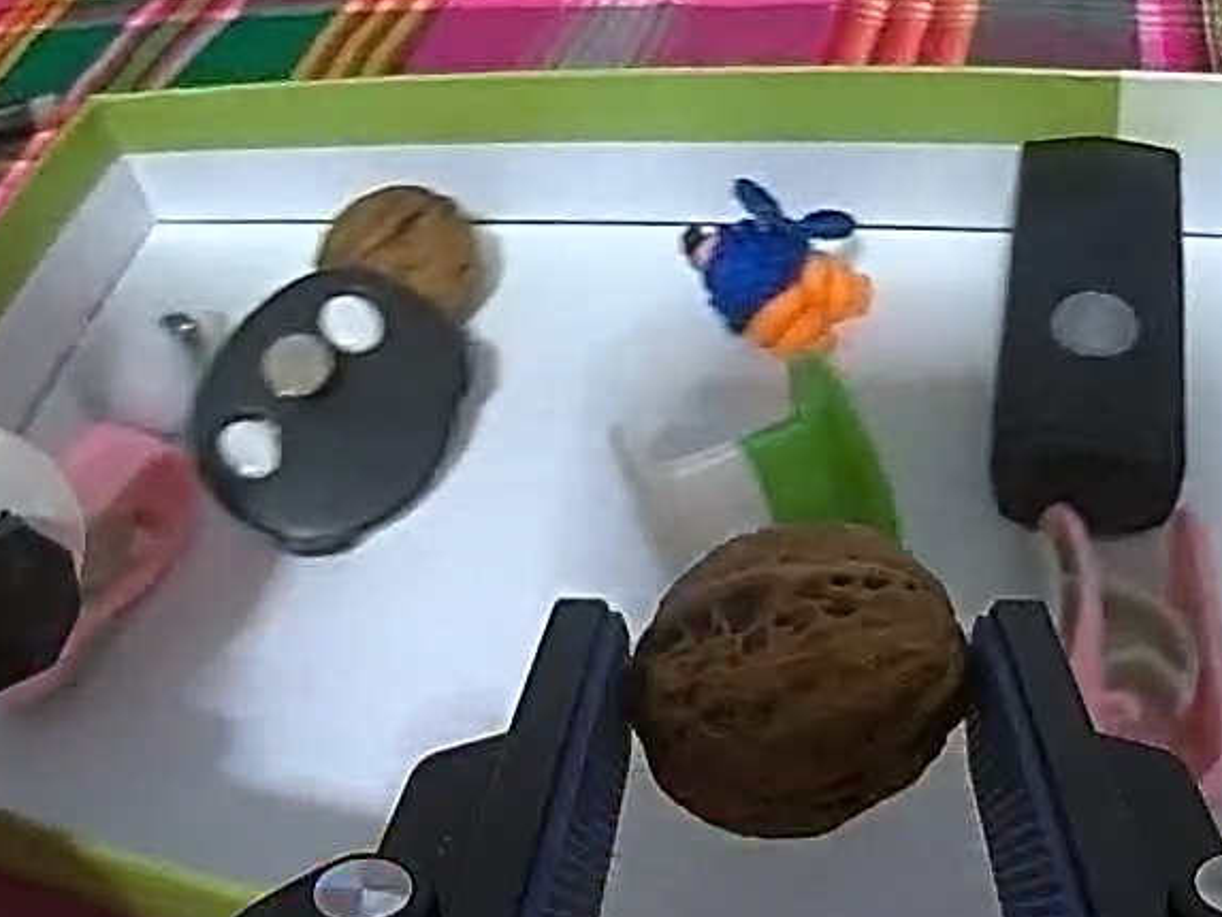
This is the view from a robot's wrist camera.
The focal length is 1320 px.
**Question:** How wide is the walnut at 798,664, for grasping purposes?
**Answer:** Somewhere near 2.9 cm.

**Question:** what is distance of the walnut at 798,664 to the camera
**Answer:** I'd say 10.6 cm.

